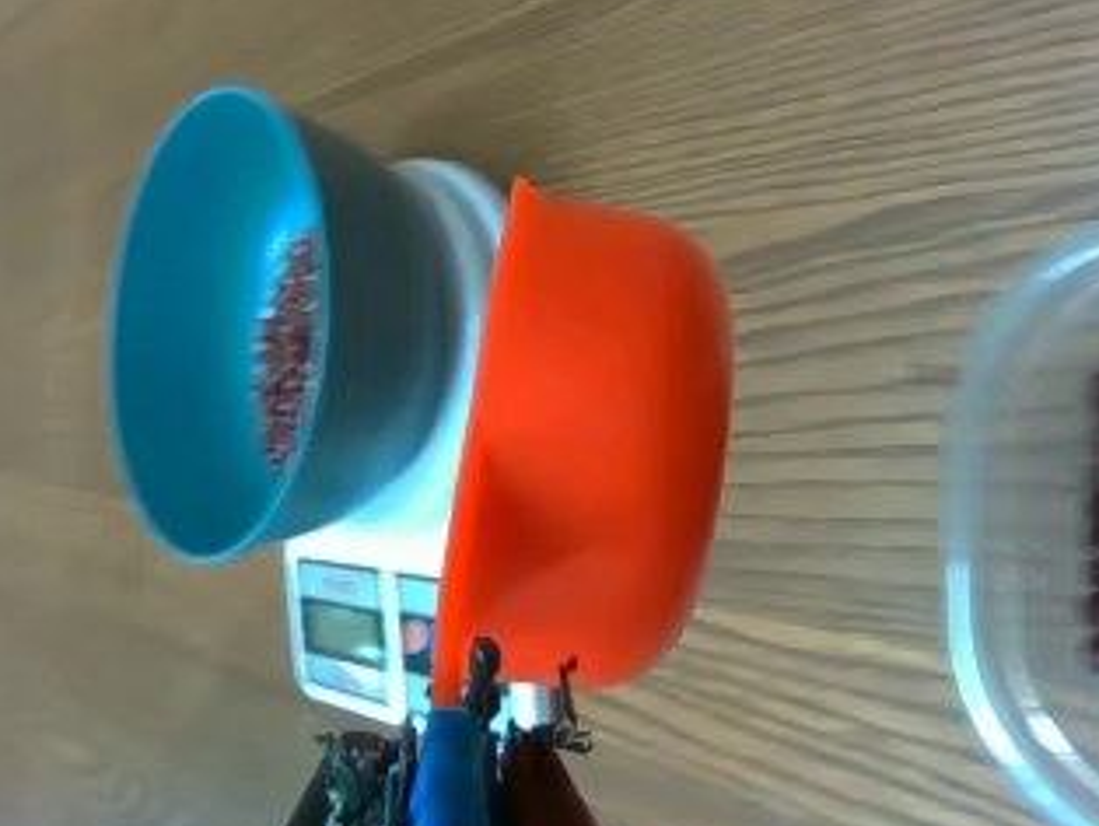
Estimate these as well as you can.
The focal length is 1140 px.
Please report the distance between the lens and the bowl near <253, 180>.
454mm.
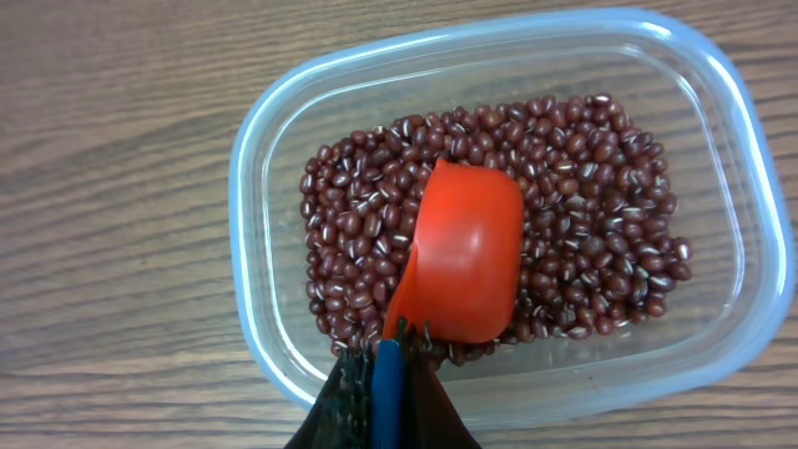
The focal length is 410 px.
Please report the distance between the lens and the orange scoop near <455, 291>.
119mm.
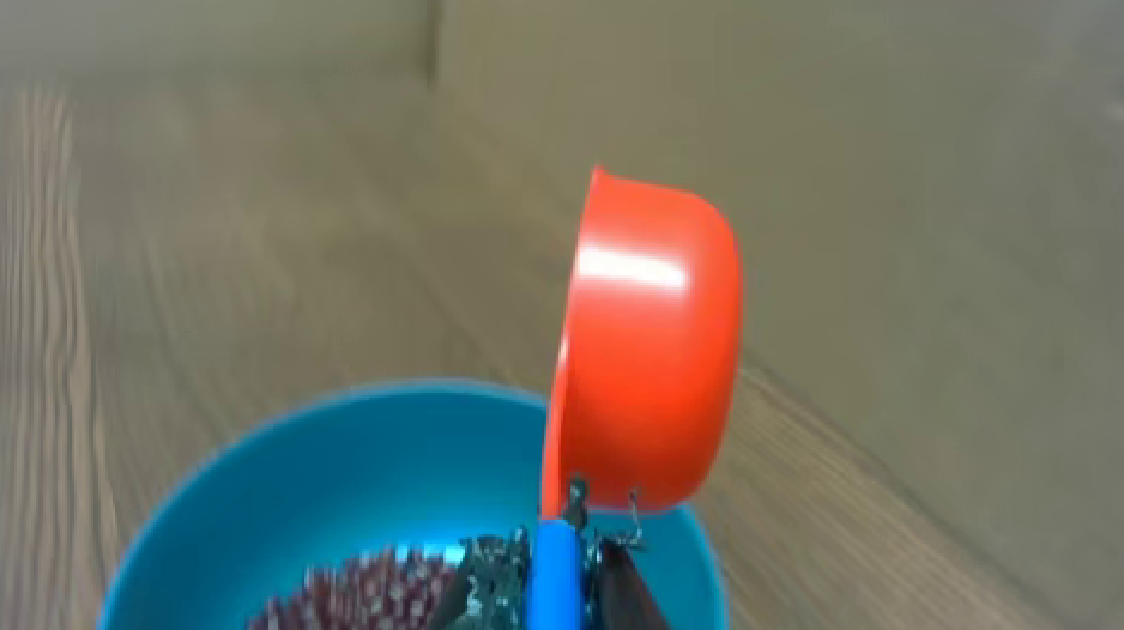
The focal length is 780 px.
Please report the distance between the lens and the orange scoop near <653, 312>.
124mm.
